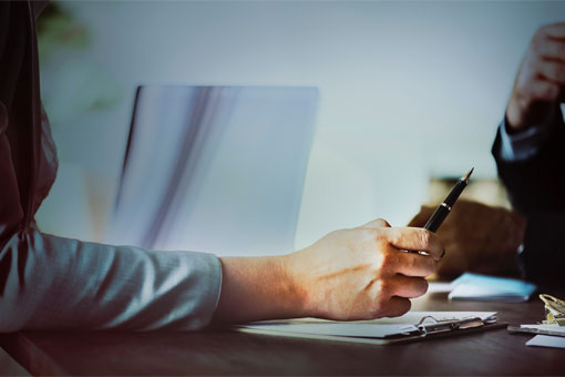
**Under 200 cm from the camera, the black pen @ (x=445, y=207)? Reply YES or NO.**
YES.

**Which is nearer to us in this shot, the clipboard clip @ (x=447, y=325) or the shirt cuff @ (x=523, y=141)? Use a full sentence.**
Between the shirt cuff @ (x=523, y=141) and the clipboard clip @ (x=447, y=325), the nearer to the camera turns out to be the clipboard clip.

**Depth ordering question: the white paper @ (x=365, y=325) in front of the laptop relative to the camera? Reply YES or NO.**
YES.

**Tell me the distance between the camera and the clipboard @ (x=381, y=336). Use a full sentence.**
The camera sees the clipboard @ (x=381, y=336) at a depth of 65.3 cm.

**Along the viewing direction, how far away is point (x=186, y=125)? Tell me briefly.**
From the lens, point (x=186, y=125) is about 118.7 cm away.

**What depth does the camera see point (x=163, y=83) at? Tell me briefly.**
The range from the camera to point (x=163, y=83) is 123.4 cm.

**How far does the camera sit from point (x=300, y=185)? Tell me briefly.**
Point (x=300, y=185) appears at a camera distance of 119.0 cm.

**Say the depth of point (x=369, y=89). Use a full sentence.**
In this image, the depth of point (x=369, y=89) is roughly 126.2 cm.

